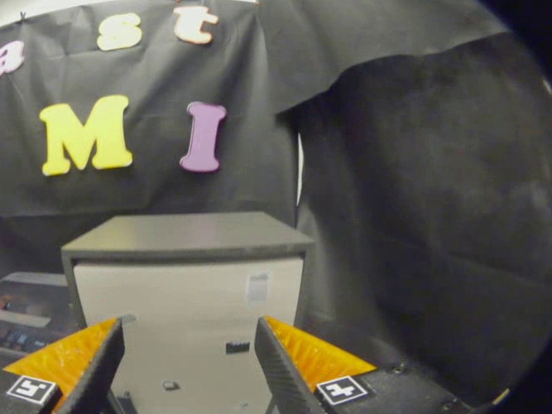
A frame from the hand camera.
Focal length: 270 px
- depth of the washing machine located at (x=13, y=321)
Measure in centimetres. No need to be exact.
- Somewhere near 36 centimetres.
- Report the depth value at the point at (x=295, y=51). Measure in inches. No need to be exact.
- Depth: 29 inches.
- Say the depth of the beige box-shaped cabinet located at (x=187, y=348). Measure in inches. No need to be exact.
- 14 inches or so.
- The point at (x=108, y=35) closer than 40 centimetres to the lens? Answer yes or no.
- No
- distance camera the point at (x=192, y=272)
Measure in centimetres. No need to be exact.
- The point at (x=192, y=272) sits about 34 centimetres away.
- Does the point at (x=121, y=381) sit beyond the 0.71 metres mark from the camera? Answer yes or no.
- No
